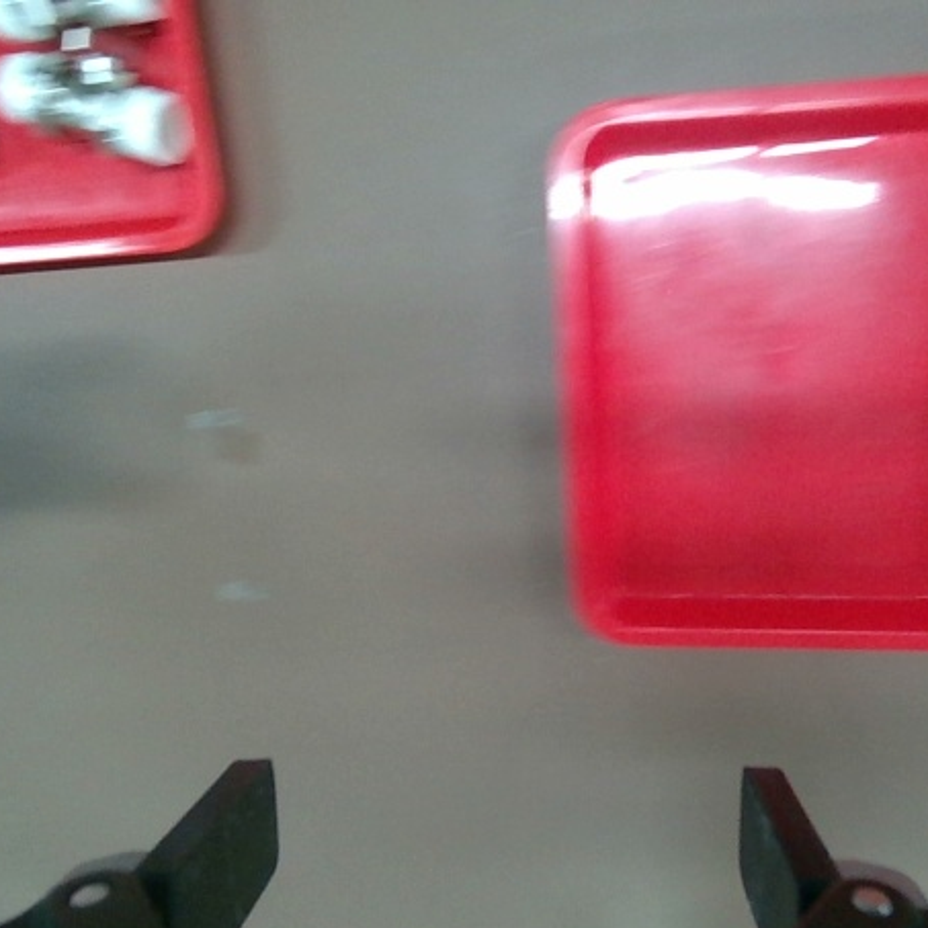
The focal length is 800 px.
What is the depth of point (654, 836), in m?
0.598
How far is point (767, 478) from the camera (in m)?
0.513
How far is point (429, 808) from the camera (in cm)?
62.3
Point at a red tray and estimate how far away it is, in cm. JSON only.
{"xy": [797, 267], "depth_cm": 47.6}
